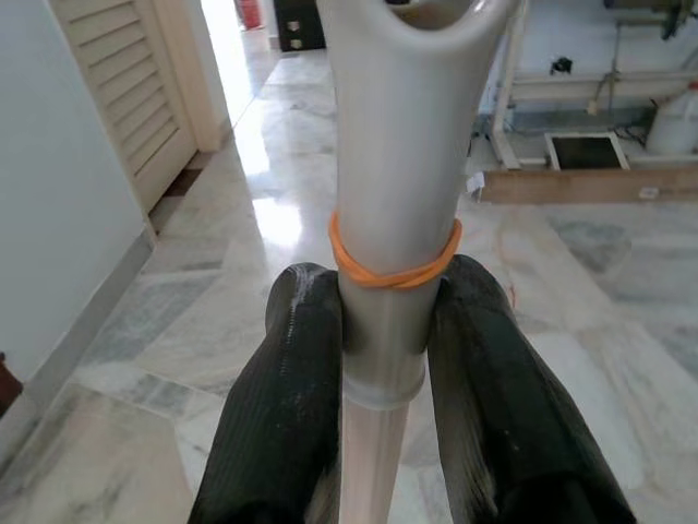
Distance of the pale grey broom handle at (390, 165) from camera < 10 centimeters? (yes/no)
yes
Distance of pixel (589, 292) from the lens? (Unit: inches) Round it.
Roughly 44 inches.
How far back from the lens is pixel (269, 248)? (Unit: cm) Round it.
Roughly 136 centimeters.
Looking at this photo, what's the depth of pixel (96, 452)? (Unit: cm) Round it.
It's roughly 87 centimeters from the lens.
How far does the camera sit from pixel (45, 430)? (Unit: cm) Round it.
Looks like 92 centimeters.
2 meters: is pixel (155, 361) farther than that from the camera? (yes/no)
no
